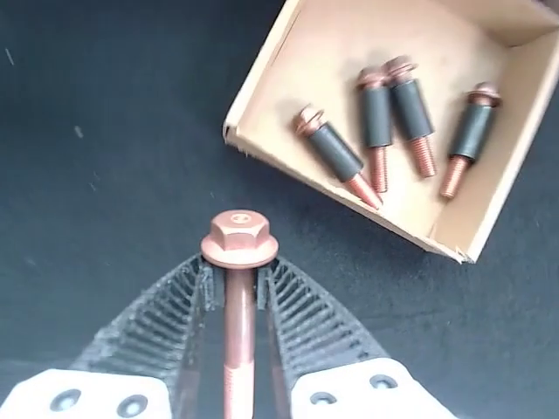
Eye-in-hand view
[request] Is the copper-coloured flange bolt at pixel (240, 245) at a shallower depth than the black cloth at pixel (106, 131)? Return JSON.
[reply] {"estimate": true}
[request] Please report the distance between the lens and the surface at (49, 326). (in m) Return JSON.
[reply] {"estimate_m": 0.216}
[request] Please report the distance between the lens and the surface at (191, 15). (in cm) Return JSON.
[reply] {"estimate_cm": 22.8}
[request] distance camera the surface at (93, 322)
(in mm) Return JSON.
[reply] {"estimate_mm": 219}
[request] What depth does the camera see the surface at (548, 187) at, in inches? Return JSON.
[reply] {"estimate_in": 10.0}
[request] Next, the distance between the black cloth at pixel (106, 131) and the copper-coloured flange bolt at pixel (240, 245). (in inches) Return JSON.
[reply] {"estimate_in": 5.7}
